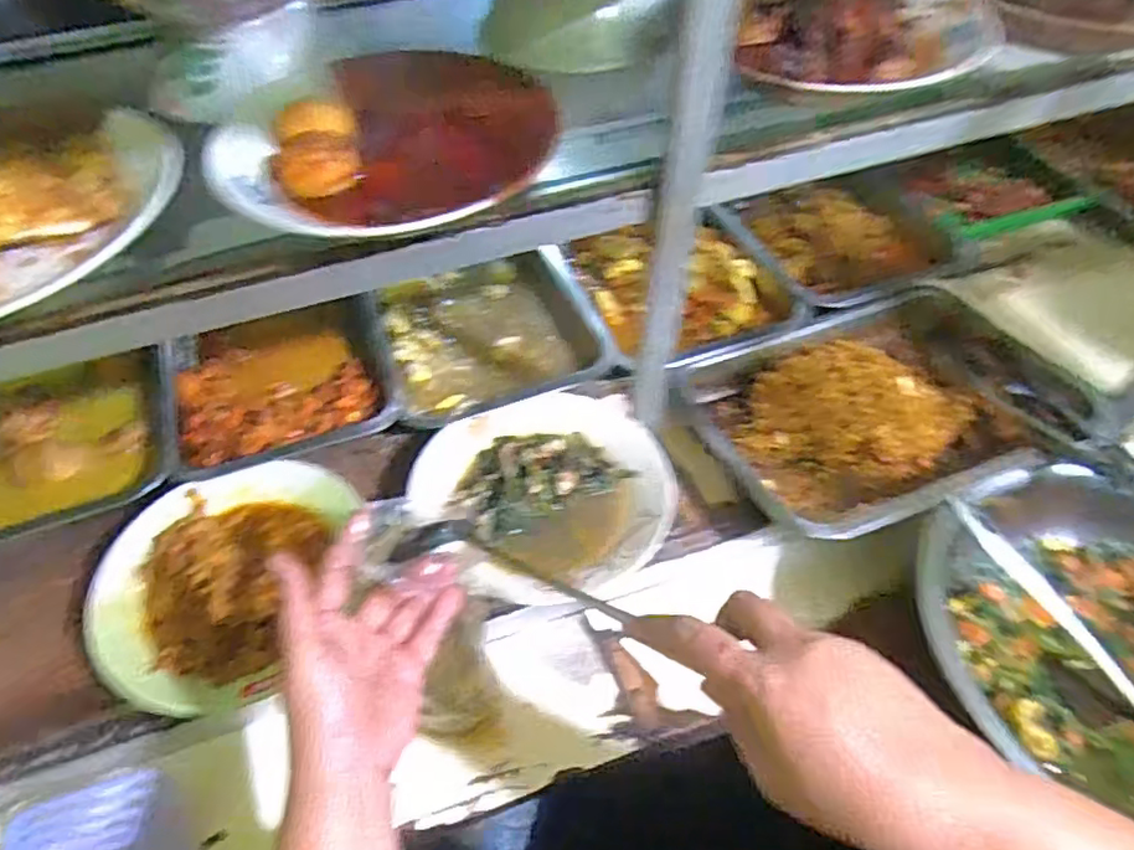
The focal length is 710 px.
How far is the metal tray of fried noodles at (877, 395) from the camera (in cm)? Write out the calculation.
Edges: (752, 502), (1082, 380)
Real span ≈ 29.8 cm
Span in the image = √((1082 − 752)² + (502 − 380)²) = 352 px
Depth = focal length × real span ÷ span in the image = 710 × 29.8 ÷ 352 = 60.1 cm
